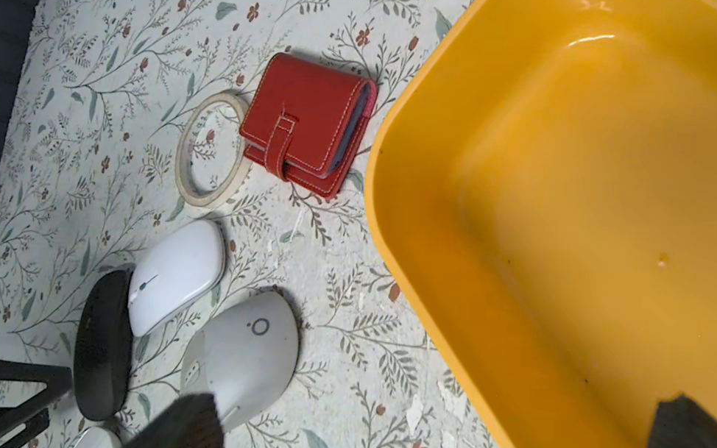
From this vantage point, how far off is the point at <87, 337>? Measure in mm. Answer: approximately 476 millimeters
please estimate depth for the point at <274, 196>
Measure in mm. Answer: approximately 387 millimeters
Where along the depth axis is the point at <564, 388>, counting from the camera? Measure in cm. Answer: approximately 22.0 centimeters
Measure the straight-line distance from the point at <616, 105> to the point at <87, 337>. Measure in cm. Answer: approximately 45.1 centimeters
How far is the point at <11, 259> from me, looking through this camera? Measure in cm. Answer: approximately 66.1 centimeters
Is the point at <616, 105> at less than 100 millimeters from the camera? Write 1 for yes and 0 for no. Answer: 0
